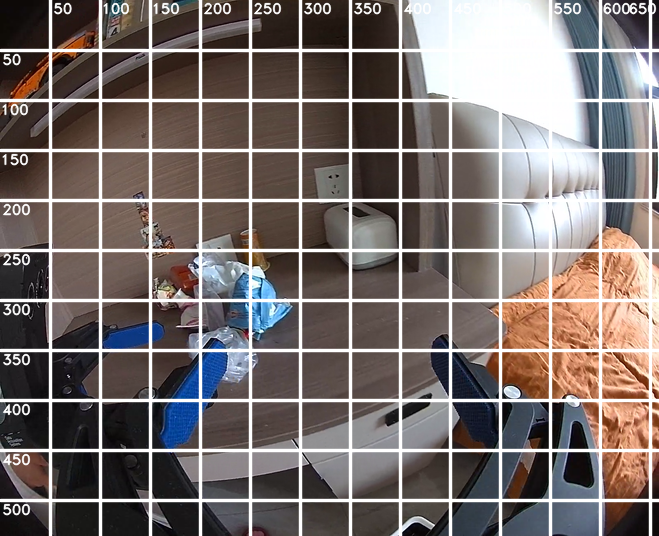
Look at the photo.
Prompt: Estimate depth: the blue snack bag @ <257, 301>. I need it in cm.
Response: 33.8 cm

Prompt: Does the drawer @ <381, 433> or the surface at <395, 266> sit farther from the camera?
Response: the surface at <395, 266>

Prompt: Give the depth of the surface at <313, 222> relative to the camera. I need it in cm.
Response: 59.8 cm

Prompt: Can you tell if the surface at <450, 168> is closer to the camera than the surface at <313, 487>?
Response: yes

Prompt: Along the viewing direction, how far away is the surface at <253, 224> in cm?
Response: 55.4 cm

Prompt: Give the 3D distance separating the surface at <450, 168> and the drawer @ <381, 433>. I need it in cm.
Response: 59.4 cm

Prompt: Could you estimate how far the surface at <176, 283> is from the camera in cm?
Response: 45.7 cm

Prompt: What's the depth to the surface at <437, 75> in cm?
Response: 49.0 cm

